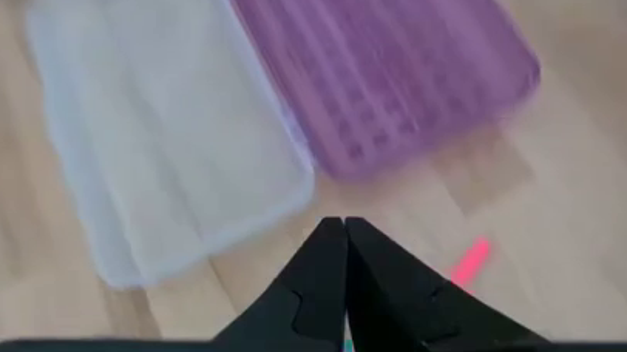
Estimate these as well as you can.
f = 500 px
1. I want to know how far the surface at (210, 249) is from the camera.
11.8in
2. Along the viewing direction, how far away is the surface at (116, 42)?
13.7in
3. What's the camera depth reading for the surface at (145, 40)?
13.6in
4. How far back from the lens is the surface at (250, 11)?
13.3in
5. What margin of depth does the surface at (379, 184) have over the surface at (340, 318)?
9.2in
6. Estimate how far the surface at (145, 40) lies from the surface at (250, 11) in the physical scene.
3.1in
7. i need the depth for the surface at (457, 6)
12.3in
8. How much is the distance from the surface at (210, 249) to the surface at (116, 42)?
6.6in
